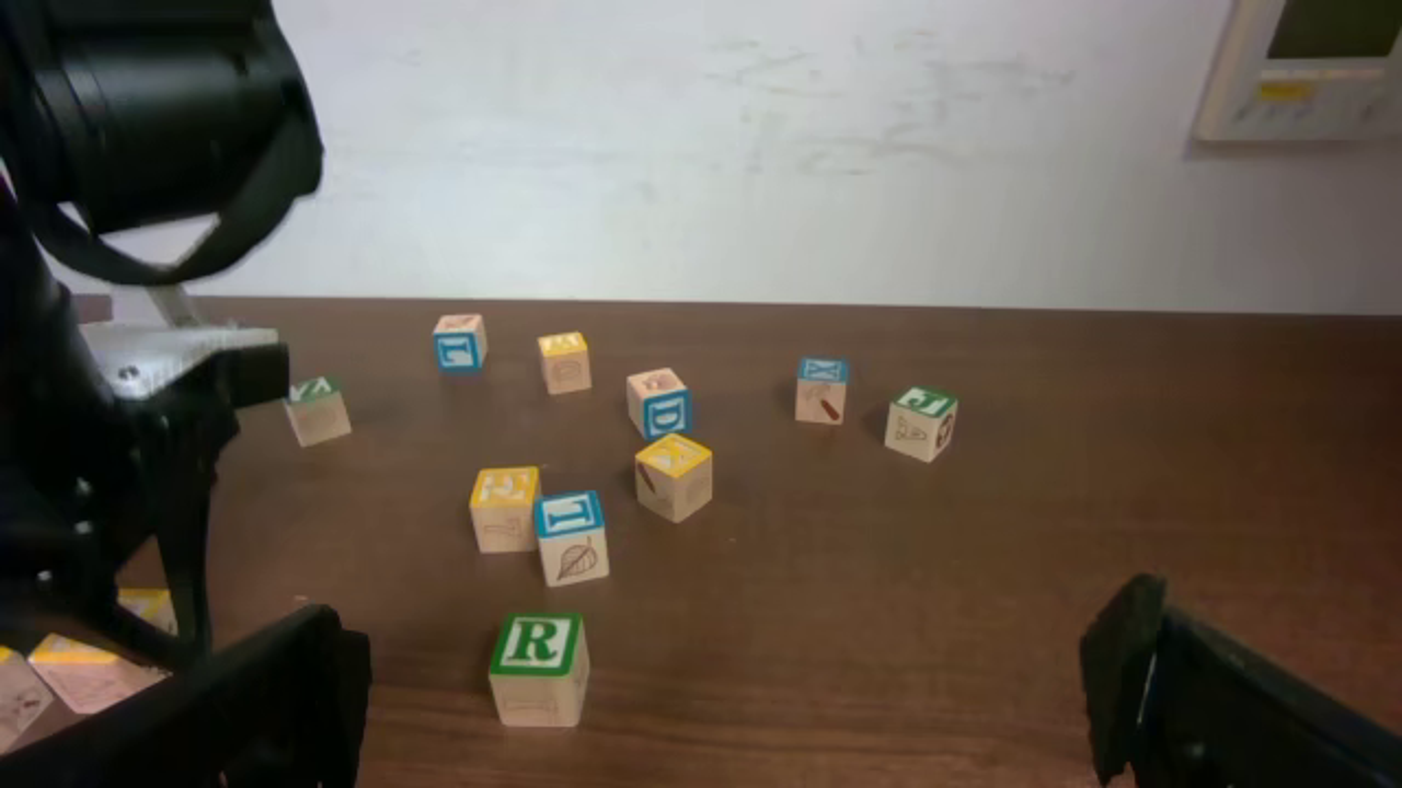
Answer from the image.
- Which half, top or bottom, does the green-bordered cube at pixel 314,403 occupy after the frame is given a three-quarter turn clockwise?
- Bottom
- In the horizontal range covered by the small cube at pixel 923,408 and the green-bordered cube at pixel 314,403, is the green-bordered cube at pixel 314,403 at the left or right end?
- Left
